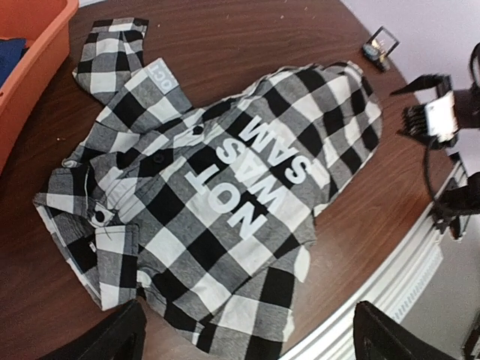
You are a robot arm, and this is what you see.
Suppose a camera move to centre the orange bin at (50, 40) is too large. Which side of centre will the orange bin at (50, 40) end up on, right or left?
right
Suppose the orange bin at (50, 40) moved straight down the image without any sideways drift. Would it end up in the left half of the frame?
yes
